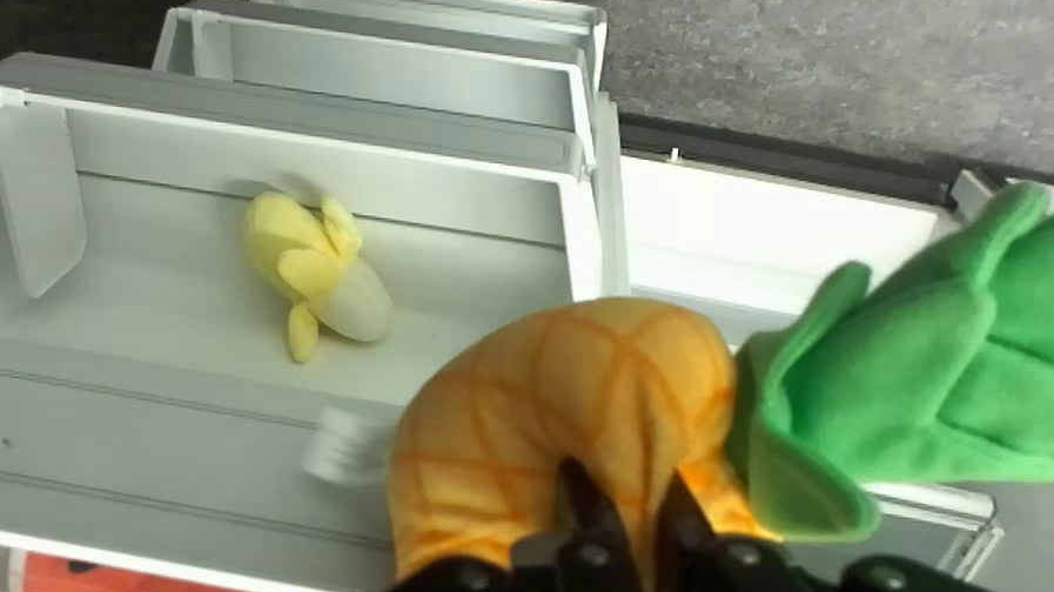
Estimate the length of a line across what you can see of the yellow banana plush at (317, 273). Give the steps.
True size ≈ 10.7 cm
Edges: (283, 194), (345, 336)
Size in pixels = √((345 - 283)² + (336 - 194)²) = 155 px
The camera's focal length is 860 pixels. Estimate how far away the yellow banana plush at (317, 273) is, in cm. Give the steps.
Depth = focal length × true size / size in pixels = 860 × 10.7 / 155 = 59.4 cm
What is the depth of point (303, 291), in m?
0.597
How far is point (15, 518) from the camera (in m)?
0.236
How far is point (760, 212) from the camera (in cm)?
133.3
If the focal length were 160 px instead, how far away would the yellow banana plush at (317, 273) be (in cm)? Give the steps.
Depth = focal length × true size / size in pixels = 160 × 10.7 / 155 = 11.0 cm
